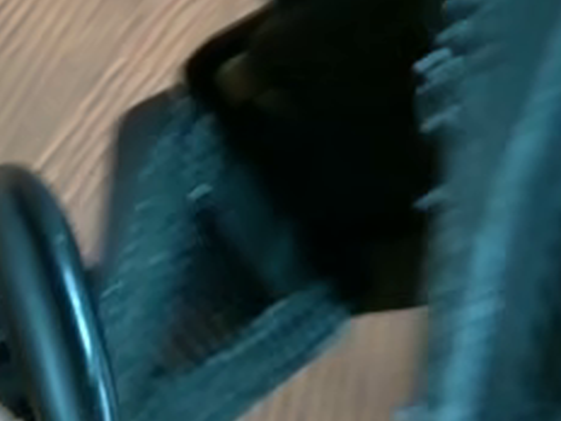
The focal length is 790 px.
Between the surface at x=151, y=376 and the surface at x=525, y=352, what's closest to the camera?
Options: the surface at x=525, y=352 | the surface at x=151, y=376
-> the surface at x=525, y=352
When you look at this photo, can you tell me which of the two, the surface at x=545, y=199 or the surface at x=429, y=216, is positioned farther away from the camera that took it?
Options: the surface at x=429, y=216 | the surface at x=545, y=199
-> the surface at x=429, y=216
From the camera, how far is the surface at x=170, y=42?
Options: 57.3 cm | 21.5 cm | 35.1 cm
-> 57.3 cm
